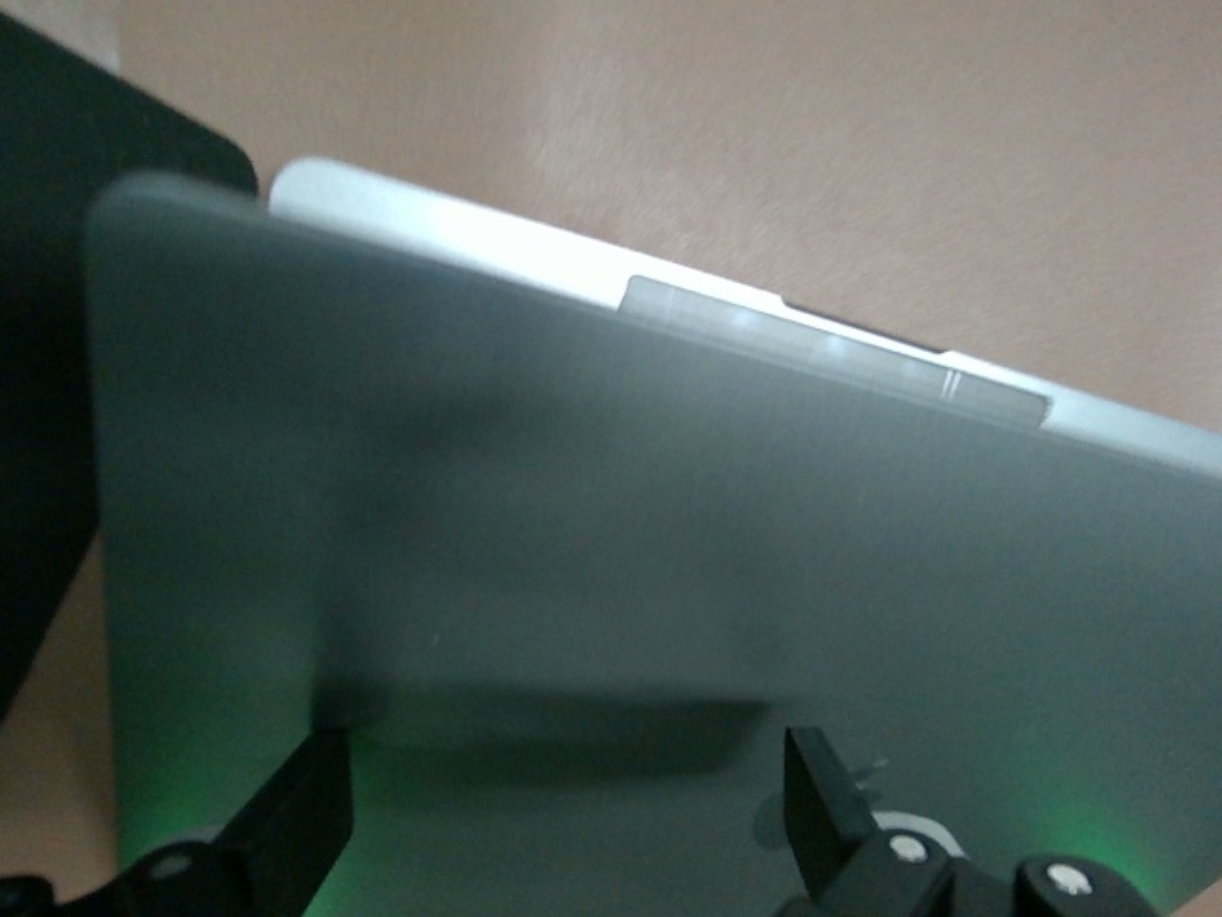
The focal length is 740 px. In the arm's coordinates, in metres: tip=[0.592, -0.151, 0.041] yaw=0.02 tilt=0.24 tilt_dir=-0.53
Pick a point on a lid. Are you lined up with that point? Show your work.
Lid: at (573, 533)
Spot straight below the gripper: (570, 746)
Offset right in the image ≈ -0.001 m
Offset up in the image ≈ 0.056 m
Image right, in the arm's axes = (cos(yaw), sin(yaw)) = (cos(0.02), sin(0.02)) = (1.000, 0.020)
Image up, in the arm's axes = (-sin(yaw), cos(yaw)) = (-0.020, 1.000)
Move = offset right × image right + offset up × image up = -0.001 × (1.000, 0.020) + 0.056 × (-0.020, 1.000) = (-0.002, 0.056) m
New position = tip + move = (0.592, -0.151) + (-0.002, 0.056) = (0.590, -0.095) m
Length of the move = √((-0.002)² + 0.056²) = 0.056 m
Lined up (within 0.02 m)? 0.056 ≥ 0.02, so no
